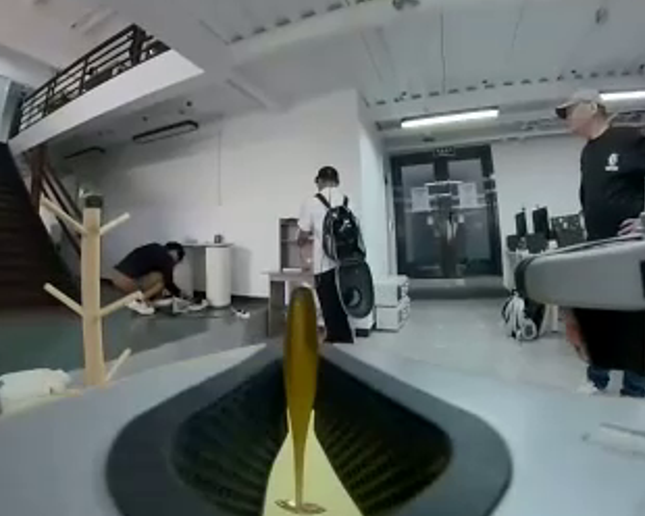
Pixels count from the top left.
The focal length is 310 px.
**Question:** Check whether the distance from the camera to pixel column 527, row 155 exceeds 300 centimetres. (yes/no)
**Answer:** Yes

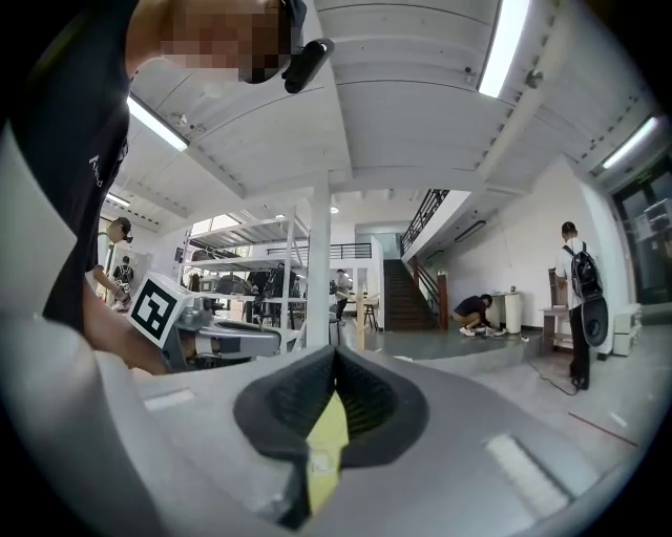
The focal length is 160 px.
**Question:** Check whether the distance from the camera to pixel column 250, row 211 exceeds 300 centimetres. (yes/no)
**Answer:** Yes

